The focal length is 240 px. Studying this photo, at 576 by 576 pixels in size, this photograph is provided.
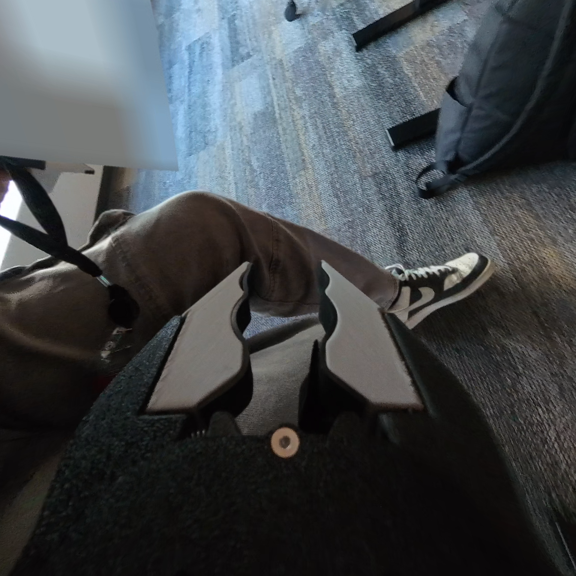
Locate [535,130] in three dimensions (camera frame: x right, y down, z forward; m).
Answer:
(0.509, -0.325, 0.497)

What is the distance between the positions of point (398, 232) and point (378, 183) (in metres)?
0.196

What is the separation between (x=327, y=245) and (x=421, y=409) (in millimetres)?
304

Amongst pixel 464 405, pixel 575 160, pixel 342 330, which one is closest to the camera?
pixel 464 405

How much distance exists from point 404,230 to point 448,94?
0.325 m

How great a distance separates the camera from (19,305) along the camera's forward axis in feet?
0.698

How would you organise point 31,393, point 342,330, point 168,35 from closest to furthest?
point 342,330
point 31,393
point 168,35

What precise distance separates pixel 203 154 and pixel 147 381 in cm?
133.7

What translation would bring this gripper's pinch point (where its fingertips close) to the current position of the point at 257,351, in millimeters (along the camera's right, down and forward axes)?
(-33, 84, 110)

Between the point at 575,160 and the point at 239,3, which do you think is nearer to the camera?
the point at 575,160

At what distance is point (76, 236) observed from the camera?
110.6cm

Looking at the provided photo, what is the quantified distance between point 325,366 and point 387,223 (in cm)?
76.7

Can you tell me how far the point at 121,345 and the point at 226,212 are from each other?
17.4cm

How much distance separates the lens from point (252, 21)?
137.0 centimetres

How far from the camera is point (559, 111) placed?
464 mm

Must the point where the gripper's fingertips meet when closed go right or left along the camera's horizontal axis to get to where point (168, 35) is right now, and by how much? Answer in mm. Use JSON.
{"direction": "left", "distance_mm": 837}

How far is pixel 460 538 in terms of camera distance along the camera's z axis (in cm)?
3.9

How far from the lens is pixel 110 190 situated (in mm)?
1349

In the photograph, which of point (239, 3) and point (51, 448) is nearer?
point (51, 448)

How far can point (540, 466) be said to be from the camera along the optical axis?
48.2 cm

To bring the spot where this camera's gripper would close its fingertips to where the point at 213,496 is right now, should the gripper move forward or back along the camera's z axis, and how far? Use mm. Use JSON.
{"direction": "back", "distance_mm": 108}

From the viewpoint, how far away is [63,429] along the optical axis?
210 millimetres

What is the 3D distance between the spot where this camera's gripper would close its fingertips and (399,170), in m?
0.813

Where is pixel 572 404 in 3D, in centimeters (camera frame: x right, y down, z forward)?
(57.9, 23.7, 49.2)

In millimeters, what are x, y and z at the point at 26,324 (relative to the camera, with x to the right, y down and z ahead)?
(-222, 31, 205)

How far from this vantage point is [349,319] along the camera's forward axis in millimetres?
90

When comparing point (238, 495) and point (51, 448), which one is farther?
point (51, 448)
